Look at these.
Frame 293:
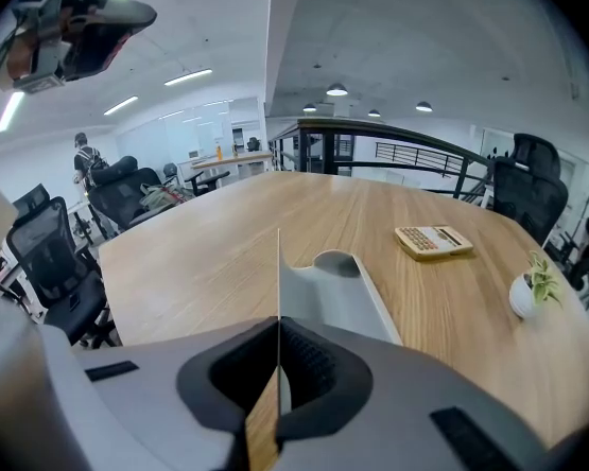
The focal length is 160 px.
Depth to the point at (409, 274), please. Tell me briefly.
The depth is 0.187 meters.
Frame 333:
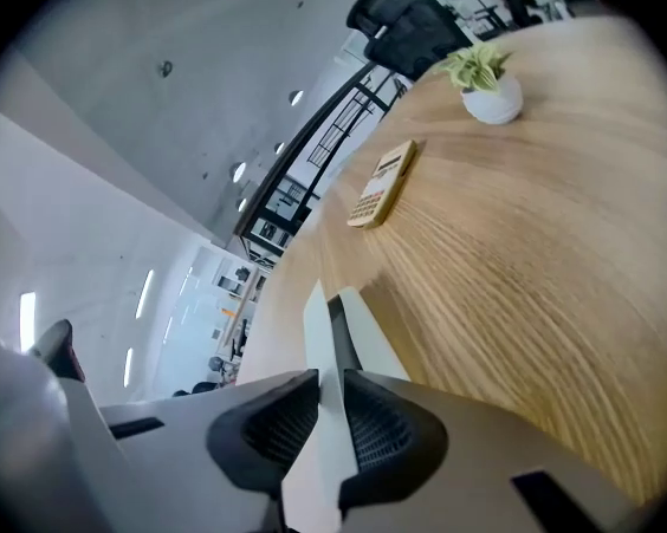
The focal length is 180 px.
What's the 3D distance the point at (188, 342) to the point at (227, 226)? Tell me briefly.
Roughly 4.228 meters.
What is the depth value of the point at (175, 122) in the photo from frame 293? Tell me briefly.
Estimated at 3.396 meters.
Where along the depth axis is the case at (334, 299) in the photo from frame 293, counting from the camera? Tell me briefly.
The camera is 0.154 meters from the case at (334, 299) in the photo from frame 293.
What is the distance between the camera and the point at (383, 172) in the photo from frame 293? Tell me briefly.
That's 6.953 meters.
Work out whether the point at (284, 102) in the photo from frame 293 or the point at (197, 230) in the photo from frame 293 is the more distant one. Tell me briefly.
Probably the point at (284, 102) in the photo from frame 293.
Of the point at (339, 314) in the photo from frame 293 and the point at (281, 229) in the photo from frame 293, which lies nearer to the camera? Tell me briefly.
I'd say the point at (339, 314) in the photo from frame 293.
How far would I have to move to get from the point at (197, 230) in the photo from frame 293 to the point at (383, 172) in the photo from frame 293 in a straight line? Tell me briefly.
Estimated: 8.586 meters.
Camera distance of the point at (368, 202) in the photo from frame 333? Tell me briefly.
The camera is 0.245 meters from the point at (368, 202) in the photo from frame 333.
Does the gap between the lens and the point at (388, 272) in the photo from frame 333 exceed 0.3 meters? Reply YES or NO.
NO
